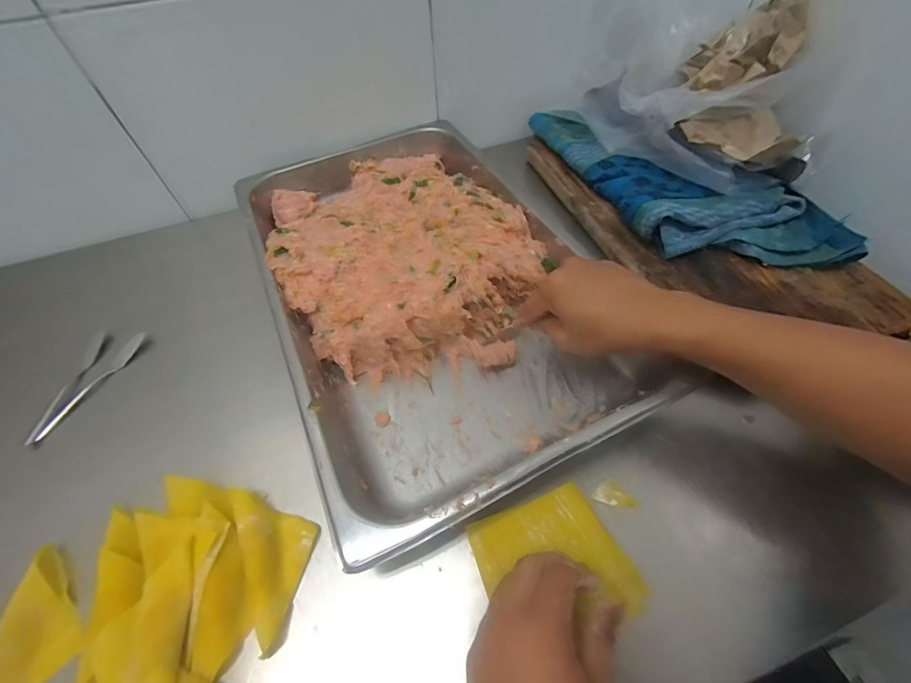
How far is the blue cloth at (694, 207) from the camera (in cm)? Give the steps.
Opposite edges: (536, 136), (865, 239)
Physical size: about 44.1 cm
Apparent size = sqrt((865 - 536)^2 + (239 - 136)^2) = 345 px
Focal length: about 390 px
Depth = focal length * physical size / apparent size = 390 * 44.1 / 345 = 49.9 cm
